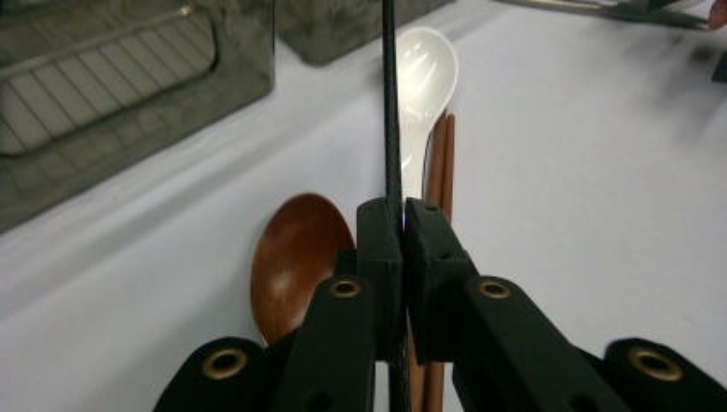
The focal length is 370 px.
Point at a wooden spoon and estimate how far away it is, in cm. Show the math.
Position in the image: (306, 232)
Opposite edges: (254, 317), (332, 204)
Span in pixels = √((332 - 254)² + (317 - 204)²) = 137 px
True span ≈ 5.3 cm
Distance from the camera = focal length × true span / span in pixels = 370 × 5.3 / 137 = 14.3 cm
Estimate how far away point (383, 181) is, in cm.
18.8
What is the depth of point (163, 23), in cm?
12.7
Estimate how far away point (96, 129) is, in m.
0.138
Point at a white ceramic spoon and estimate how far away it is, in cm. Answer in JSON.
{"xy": [426, 50], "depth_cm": 21.5}
